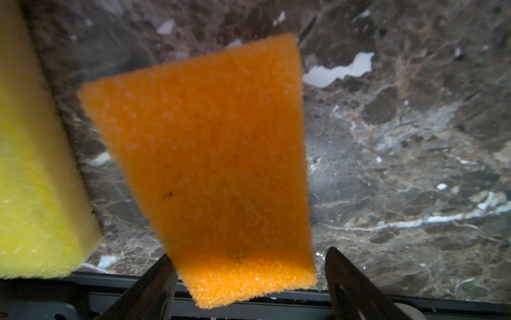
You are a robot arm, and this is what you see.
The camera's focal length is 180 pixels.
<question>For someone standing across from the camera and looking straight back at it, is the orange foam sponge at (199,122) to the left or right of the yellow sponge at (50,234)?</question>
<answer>left</answer>
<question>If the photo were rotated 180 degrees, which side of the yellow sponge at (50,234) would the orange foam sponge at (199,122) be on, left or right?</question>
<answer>left</answer>
